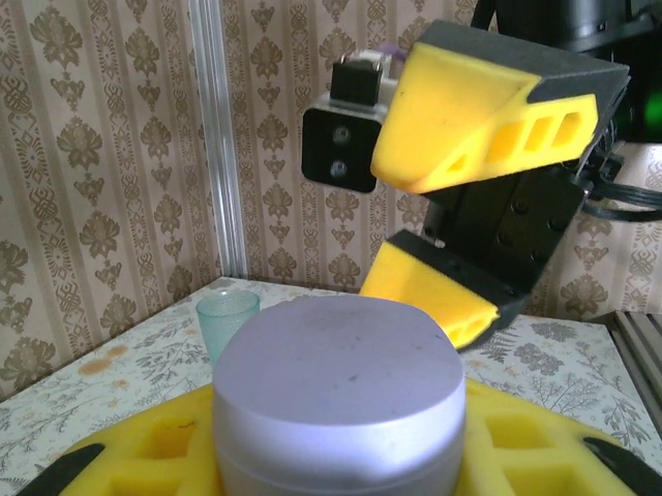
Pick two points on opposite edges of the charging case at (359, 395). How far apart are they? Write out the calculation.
Real size ~ 3.4 cm
Edge pixels: (213, 395), (464, 395)
Size in the image = 464 - 213 = 251 px
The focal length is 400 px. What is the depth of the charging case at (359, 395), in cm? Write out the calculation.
Depth = focal length * real size / size in the image = 400 * 3.4 / 251 = 5.4 cm
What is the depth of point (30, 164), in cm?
51.0
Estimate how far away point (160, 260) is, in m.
0.72
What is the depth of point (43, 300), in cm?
53.7
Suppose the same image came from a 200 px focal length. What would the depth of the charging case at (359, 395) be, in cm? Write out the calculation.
Depth = focal length * real size / size in the image = 200 * 3.4 / 251 = 2.7 cm
